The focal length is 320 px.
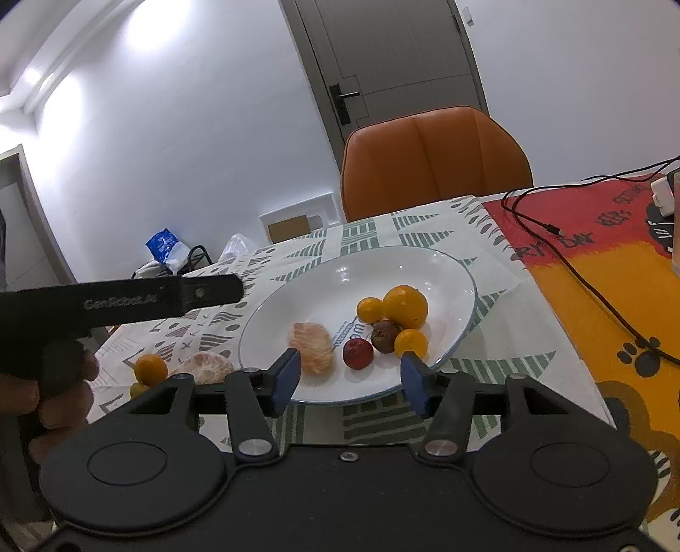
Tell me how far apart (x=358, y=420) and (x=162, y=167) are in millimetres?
2077

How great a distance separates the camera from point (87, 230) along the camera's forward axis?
1.906m

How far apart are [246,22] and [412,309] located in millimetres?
1877

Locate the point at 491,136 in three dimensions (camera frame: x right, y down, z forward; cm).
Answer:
(35.1, -35.5, 66.6)

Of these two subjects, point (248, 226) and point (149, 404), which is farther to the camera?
point (248, 226)

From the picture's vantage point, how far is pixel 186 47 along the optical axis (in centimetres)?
130.5

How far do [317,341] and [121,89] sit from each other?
7.500ft

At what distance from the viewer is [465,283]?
24.4cm

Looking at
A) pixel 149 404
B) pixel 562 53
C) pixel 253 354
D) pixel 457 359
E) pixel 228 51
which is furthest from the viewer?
pixel 228 51

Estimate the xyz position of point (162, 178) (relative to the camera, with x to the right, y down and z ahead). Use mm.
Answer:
(-1213, -661, 1720)

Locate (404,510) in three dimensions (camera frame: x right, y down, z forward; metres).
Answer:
(0.009, 0.037, 0.041)

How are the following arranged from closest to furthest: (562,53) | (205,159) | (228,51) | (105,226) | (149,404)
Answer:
(149,404) → (562,53) → (228,51) → (205,159) → (105,226)

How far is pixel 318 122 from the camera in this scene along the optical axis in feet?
5.071

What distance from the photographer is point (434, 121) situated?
0.724m

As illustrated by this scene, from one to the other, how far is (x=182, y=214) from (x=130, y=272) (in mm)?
769

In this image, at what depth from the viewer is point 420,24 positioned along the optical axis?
4.033 feet

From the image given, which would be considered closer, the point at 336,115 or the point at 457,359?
the point at 457,359

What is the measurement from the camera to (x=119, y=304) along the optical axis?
11.2cm

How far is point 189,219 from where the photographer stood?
185.6cm

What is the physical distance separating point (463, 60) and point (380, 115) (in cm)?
57.1

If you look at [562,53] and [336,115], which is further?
[336,115]

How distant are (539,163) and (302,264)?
1176 millimetres

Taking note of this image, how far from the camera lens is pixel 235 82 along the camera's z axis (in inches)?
56.48
